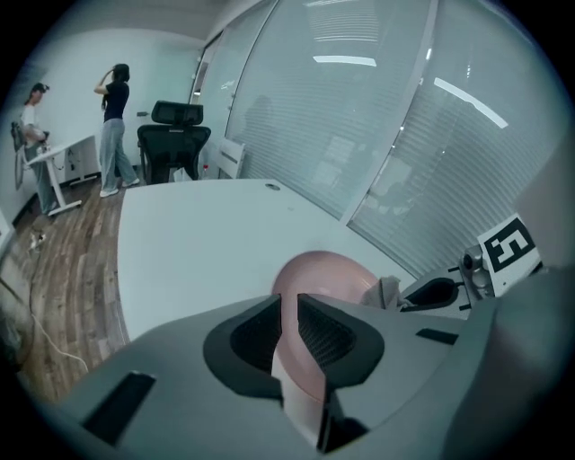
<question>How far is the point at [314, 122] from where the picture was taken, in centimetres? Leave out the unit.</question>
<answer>47.9</answer>
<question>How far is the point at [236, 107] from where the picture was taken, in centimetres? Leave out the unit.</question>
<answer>75.0</answer>
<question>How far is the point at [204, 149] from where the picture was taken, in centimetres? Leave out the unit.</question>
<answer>117.5</answer>
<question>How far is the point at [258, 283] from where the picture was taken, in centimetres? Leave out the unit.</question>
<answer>18.8</answer>
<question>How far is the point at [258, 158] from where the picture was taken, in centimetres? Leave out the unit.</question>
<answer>73.3</answer>
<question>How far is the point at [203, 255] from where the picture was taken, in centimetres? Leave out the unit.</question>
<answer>18.9</answer>
